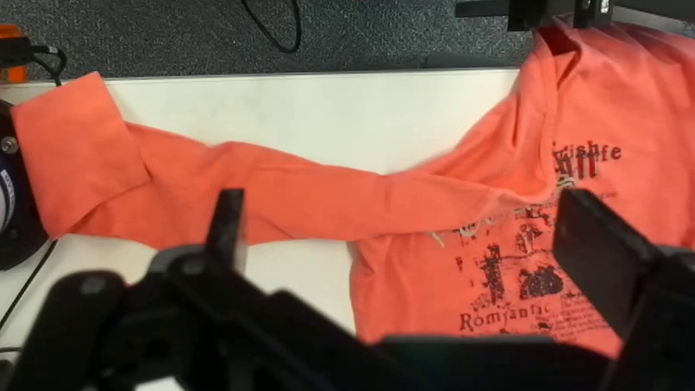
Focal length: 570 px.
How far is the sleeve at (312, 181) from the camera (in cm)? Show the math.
Actual size ≈ 47.4 cm
Edge pixels: (21, 150), (527, 204)
Size in the image = sqrt((527 - 21)^2 + (204 - 150)^2) = 509 px
Depth = focal length * actual size / size in the image = 570 * 47.4 / 509 = 53.1 cm
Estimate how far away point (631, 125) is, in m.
0.601
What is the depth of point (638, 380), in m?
0.076
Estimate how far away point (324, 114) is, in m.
0.549
